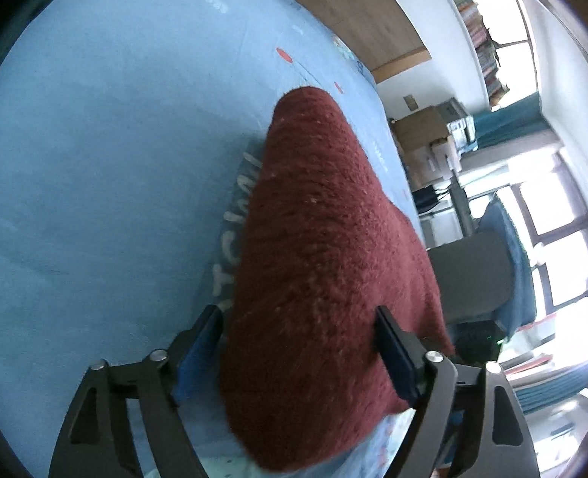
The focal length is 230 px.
Could you check which is nearer to the camera, the spot at pixel column 487, row 177 or the spot at pixel column 243, row 295? Tell me briefly. Going with the spot at pixel column 243, row 295.
Which is farther from the spot the photo was taken from, the blue bed sheet located at column 103, row 179 or the grey chair located at column 477, row 278? Tell me briefly. The grey chair sits farther back.
Depth estimate for the spot at pixel column 211, row 338, please. Tell me briefly. Estimated at 9.8 centimeters.
